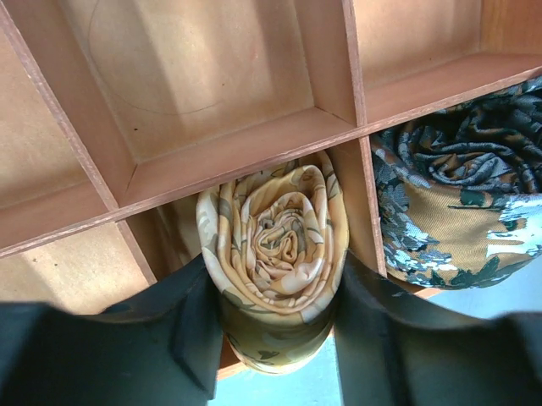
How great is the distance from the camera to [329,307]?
0.11 meters

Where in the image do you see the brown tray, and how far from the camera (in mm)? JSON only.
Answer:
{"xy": [229, 157], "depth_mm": 118}

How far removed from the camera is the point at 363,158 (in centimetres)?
11.5

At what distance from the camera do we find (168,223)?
0.15m

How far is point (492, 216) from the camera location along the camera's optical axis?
0.338ft

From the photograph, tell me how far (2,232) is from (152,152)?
59 millimetres

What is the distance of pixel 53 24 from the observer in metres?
0.10

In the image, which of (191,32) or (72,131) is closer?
(72,131)

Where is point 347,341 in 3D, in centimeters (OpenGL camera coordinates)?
(2.1, -4.1, -9.8)

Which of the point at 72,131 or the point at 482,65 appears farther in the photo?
the point at 482,65

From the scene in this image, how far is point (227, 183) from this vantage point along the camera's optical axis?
0.12m

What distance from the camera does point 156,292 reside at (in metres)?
0.09

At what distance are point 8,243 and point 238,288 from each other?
0.07 m

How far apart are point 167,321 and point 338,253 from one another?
0.07 metres

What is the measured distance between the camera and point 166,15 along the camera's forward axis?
119 mm

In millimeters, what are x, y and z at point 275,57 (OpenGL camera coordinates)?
(0, 60, -134)

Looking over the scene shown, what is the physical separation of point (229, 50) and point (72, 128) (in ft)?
0.22

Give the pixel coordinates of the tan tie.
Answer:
[275,237]

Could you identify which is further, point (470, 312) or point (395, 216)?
point (470, 312)
